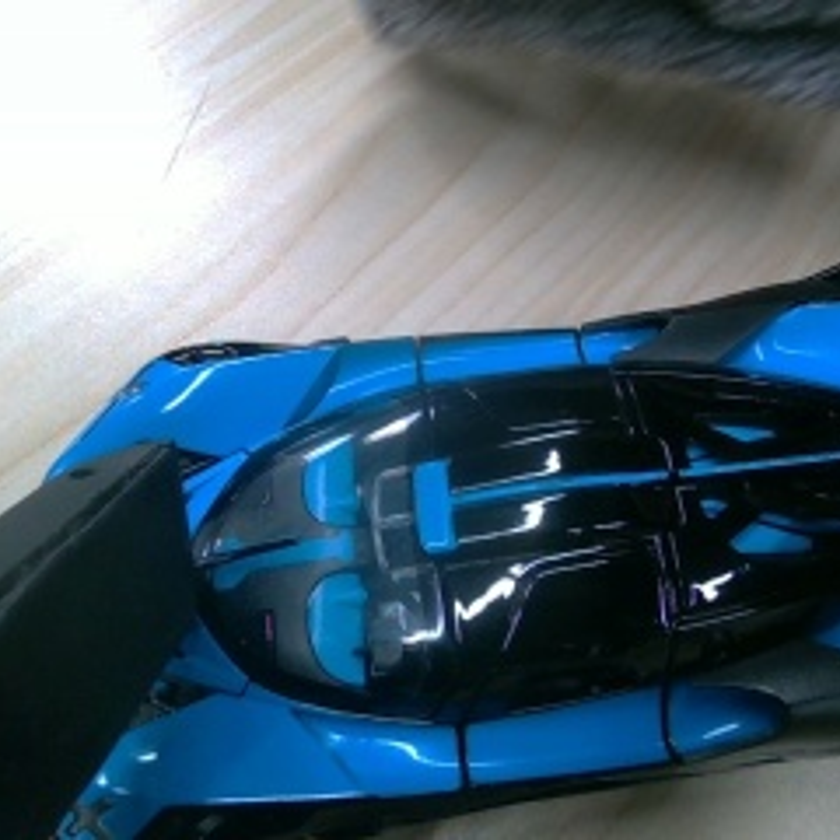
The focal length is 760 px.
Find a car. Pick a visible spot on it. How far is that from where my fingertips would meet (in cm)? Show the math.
Where the fingertips would meet: at (552, 464), depth: about 11.2 cm
Car: at (561, 537), depth: about 8.7 cm
Forward = object depth - fingertip depth = 8.7 - 11.2 = -2.5 cm
Right of the fingertips: about -0.1 cm
Down from the fingertips: about 0.7 cm
Straight-line distance = sqrt(forward^2 + right^2 + down^2) = sqrt((-2.5)^2 + (-0.1)^2 + 0.7^2) = 2.6 cm
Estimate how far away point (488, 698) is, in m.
0.087
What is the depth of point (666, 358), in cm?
10.8
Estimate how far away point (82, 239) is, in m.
0.150
